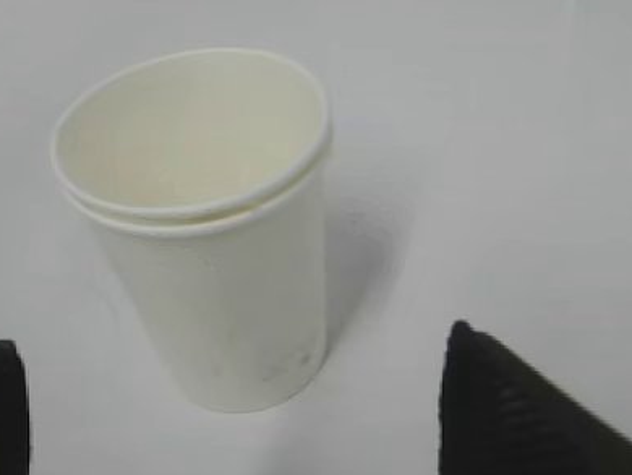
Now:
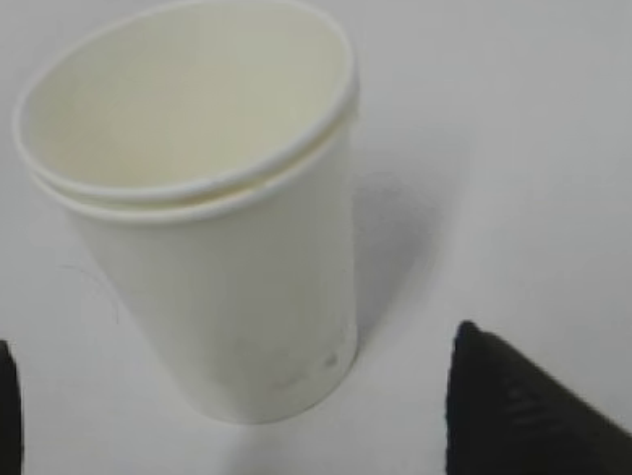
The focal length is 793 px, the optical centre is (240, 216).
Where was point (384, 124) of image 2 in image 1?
[351, 156]
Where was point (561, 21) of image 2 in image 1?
[505, 69]
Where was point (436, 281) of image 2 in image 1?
[395, 293]
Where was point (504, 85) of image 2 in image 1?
[455, 124]
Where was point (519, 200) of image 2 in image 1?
[466, 225]
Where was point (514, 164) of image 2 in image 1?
[462, 194]
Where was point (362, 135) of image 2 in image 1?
[331, 165]
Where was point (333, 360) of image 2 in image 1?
[307, 358]
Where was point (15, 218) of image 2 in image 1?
[18, 233]
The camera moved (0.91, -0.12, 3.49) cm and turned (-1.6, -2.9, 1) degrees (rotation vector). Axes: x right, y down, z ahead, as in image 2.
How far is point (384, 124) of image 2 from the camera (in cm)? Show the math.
Match in image 1: (351, 156)
Lens distortion: small
Corrected for the turn = (351, 156) rotated by (1.6, 2.9, -1) degrees = (391, 131)
Shift in x = 391 − 384 = 7 px, too small to triangulate
Depth ≈ 28.9 cm
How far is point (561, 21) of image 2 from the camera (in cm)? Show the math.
Match in image 1: (505, 69)
Lens distortion: small
Corrected for the turn = (505, 69) rotated by (1.6, 2.9, -1) degrees = (549, 38)
Shift in y = 38 − 21 = 17 px
Pixels from centre = 38 − 216 = -178 px
Depth = (focal length × move down − pixels from centre × move ahead) ÷ shift = (793 × (-0.12) − (-178) × 3.49) ÷ 17 = (-95.16 − (-621.22)) ÷ 17 = 526.06 ÷ 17 = 30.9 cm
